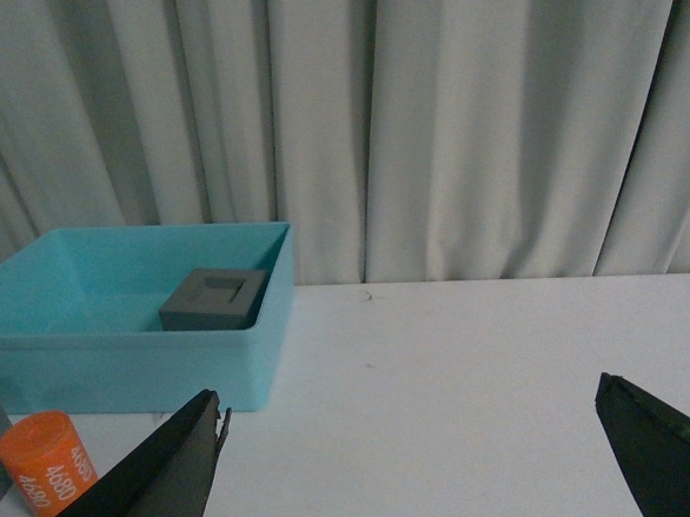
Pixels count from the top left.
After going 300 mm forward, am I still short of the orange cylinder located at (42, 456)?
nope

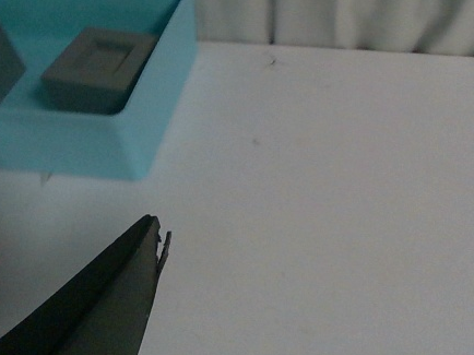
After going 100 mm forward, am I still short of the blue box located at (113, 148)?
yep

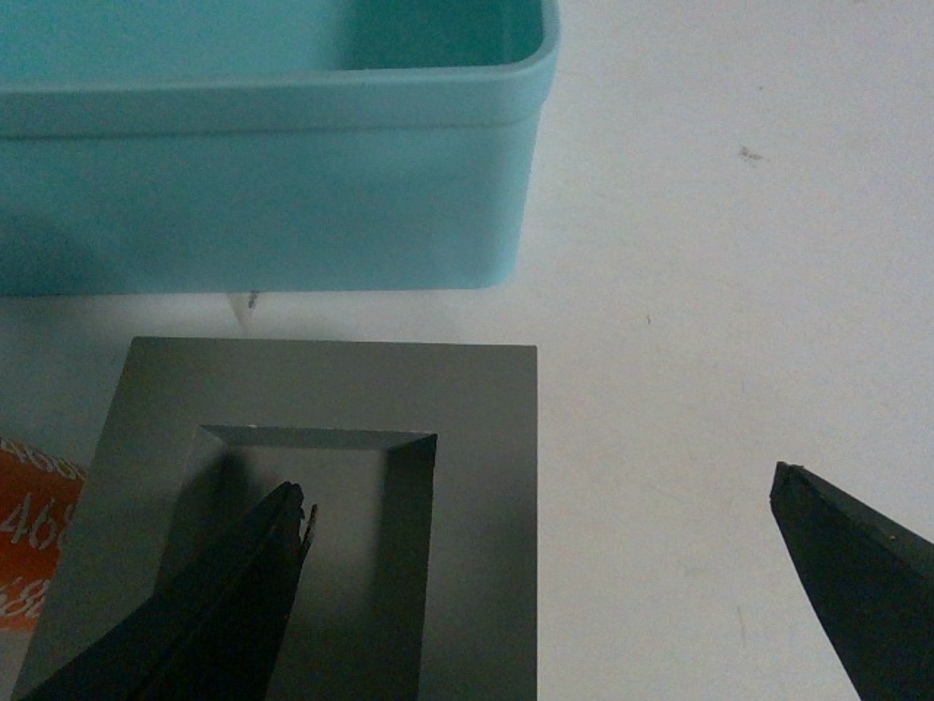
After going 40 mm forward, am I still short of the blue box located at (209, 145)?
yep

